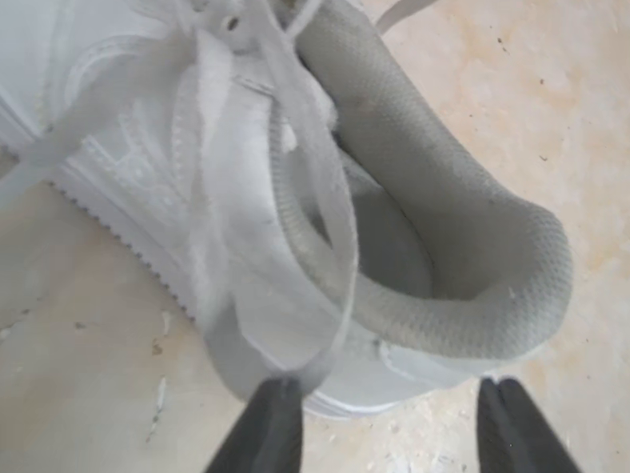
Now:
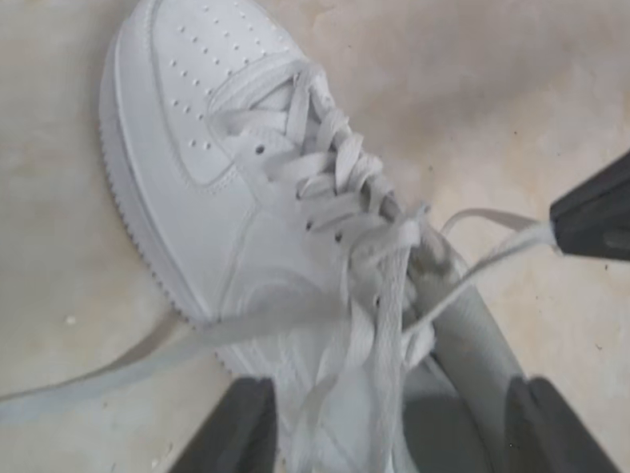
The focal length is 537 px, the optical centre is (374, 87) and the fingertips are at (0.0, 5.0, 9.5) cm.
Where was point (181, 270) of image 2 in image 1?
out of view
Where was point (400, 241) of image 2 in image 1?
out of view
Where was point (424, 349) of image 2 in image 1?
[322, 118]
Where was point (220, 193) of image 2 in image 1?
out of view
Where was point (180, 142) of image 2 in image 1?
out of view
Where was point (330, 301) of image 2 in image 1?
[173, 45]
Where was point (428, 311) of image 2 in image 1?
[293, 20]
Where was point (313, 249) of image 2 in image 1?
[148, 1]
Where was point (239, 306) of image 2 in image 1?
[67, 100]
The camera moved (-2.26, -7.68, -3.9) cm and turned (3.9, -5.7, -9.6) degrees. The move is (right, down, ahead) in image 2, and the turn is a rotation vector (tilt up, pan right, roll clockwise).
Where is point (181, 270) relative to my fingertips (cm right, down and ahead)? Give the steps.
Match in image 1: out of view, so can't triangulate
Depth by eye ≈ 21.7 cm
Right of the camera ≈ -7.8 cm
Down from the camera ≈ 6.9 cm
Offset = (right, down, depth) − fingertips = (-7.8, 6.9, 21.7) − (0.0, 5.0, 9.5) = (-7.8, 1.9, 12.2) cm
Is that point where the fingertips would close? no
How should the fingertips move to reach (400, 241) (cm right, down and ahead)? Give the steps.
Match in image 1: out of view, so can't triangulate
Depth by eye ≈ 18.1 cm
Right of the camera ≈ 0.8 cm
Down from the camera ≈ 4.8 cm
Offset = (right, down, depth) − fingertips = (0.8, 4.8, 18.1) − (0.0, 5.0, 9.5) = (0.8, -0.2, 8.6) cm
Is that point where the fingertips would close? no
